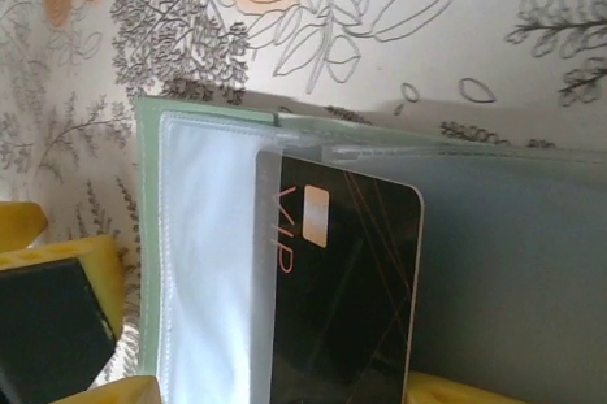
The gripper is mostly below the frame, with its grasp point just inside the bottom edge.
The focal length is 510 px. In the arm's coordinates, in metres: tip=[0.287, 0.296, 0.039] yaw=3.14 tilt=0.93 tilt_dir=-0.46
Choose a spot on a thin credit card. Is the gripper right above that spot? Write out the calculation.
Thin credit card: pixel (347, 235)
Going straight down, the gripper lands at: (318, 379)
Offset right in the picture: about 0.008 m
Offset up in the picture: about 0.030 m
Picture right, in the arm's axes = (cos(yaw), sin(yaw)) = (cos(3.14), sin(3.14)) = (-1.000, 0.002)
Picture up, in the arm's axes = (-sin(yaw), cos(yaw)) = (-0.002, -1.000)
Move = offset right * picture right + offset up * picture up = 0.008 * (-1.000, 0.002) + 0.030 * (-0.002, -1.000) = (-0.008, -0.030) m
Target = tip + move = (0.287, 0.296) + (-0.008, -0.030) = (0.279, 0.266) m
Distance to move = sqrt((-0.008)^2 + (-0.030)^2) = 0.031 m
Lined up (within 0.02 m)? 0.031 >= 0.02, so no
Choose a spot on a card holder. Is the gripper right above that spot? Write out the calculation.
Card holder: pixel (553, 250)
Going straight down, the gripper lands at: (318, 379)
Offset right in the picture: about 0.037 m
Offset up in the picture: about 0.028 m
Picture right, in the arm's axes = (cos(yaw), sin(yaw)) = (cos(3.14), sin(3.14)) = (-1.000, 0.002)
Picture up, in the arm's axes = (-sin(yaw), cos(yaw)) = (-0.002, -1.000)
Move = offset right * picture right + offset up * picture up = 0.037 * (-1.000, 0.002) + 0.028 * (-0.002, -1.000) = (-0.037, -0.028) m
Target = tip + move = (0.287, 0.296) + (-0.037, -0.028) = (0.250, 0.268) m
Distance to move = sqrt((-0.037)^2 + (-0.028)^2) = 0.046 m
Lined up (within 0.02 m)? 0.046 >= 0.02, so no
